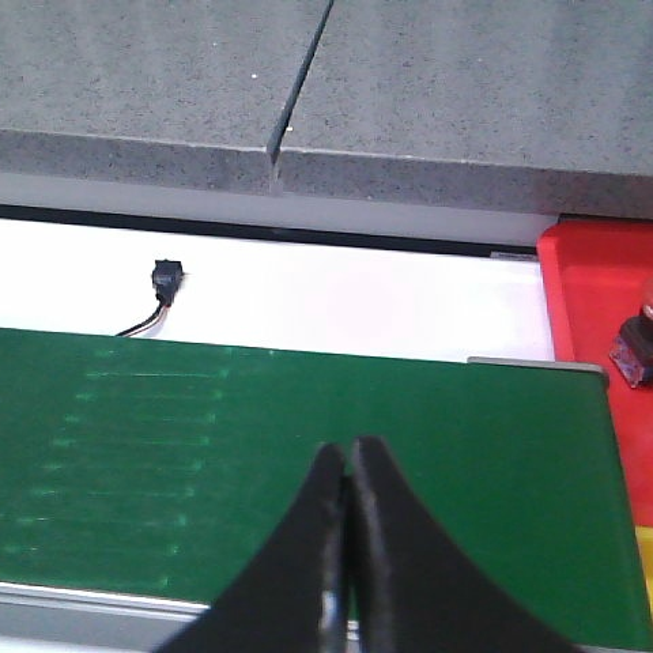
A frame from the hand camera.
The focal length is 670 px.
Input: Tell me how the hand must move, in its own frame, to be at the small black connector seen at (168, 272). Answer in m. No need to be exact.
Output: 0.14 m to the left; 0.08 m down; 0.39 m forward
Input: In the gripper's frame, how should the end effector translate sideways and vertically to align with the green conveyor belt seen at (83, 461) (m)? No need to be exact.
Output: 0.14 m to the left; 0.12 m down
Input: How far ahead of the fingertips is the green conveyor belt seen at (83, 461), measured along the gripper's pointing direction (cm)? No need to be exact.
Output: approx. 19 cm
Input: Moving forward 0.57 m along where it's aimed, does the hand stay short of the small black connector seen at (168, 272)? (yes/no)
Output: no
